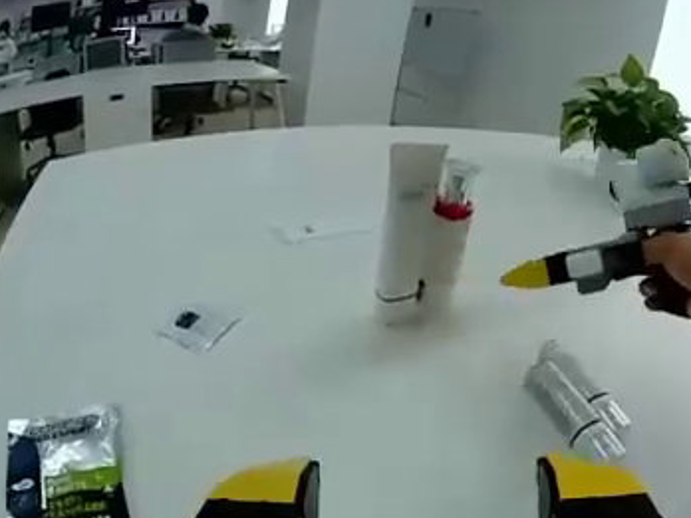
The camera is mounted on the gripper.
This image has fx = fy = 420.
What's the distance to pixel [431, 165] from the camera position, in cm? 35.2 cm
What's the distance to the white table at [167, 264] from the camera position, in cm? 48.9 cm
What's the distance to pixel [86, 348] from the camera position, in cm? 35.4 cm
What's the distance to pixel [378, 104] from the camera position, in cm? 286.1 cm
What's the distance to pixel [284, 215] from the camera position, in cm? 62.9 cm
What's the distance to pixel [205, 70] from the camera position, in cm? 245.4 cm
